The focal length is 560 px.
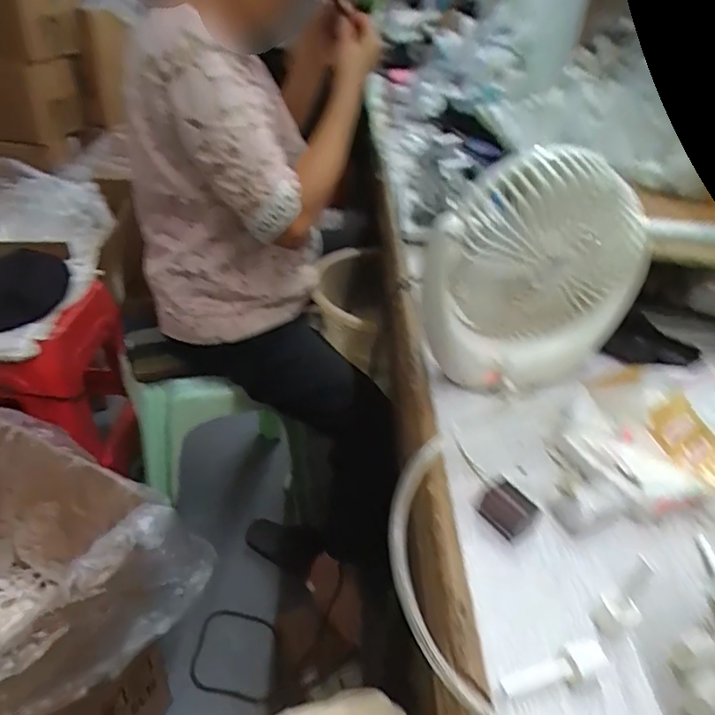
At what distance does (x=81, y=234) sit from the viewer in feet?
4.54

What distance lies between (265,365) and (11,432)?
0.37m

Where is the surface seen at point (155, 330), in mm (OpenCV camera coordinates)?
(-364, -49, 1018)

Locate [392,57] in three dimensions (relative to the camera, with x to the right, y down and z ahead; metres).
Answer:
(0.142, -1.221, 2.295)

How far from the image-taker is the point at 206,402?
96.8 centimetres

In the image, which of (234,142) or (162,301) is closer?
(234,142)

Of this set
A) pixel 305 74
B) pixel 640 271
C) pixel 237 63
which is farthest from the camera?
pixel 305 74

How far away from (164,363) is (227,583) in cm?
50.1

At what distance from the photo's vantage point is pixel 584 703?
12.30 inches

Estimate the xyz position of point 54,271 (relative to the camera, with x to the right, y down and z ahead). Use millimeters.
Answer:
(-603, -171, 1120)

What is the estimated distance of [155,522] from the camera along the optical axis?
2.279 feet

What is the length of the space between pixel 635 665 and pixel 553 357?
0.28m

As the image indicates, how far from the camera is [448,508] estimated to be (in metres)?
0.41

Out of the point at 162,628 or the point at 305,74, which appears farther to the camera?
the point at 305,74

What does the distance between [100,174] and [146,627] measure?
140.9 centimetres

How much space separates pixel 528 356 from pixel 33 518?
0.72 metres

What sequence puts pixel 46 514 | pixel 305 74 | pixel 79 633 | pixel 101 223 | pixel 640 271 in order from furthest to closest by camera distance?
pixel 101 223 > pixel 305 74 > pixel 46 514 > pixel 79 633 > pixel 640 271

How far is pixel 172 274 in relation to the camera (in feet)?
2.78

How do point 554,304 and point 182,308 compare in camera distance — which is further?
point 182,308

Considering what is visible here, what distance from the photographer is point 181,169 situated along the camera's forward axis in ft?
2.53

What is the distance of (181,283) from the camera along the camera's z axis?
2.768 feet

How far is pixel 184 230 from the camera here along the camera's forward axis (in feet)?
2.74

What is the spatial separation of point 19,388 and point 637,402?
0.99 meters
